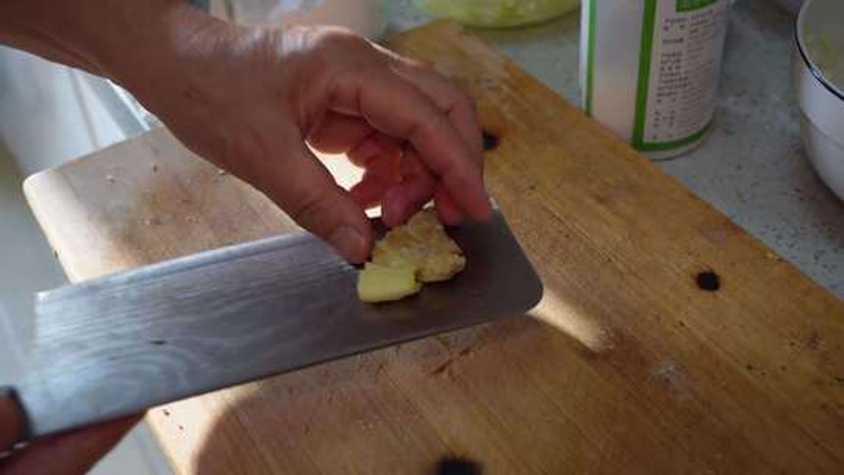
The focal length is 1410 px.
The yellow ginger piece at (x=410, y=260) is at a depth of 20.4 in.
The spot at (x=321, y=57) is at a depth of 20.1 in.
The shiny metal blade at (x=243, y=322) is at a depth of 20.0 in.
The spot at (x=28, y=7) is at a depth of 21.2 in.
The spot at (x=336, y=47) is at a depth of 20.3 in.
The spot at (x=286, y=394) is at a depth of 20.2 in.
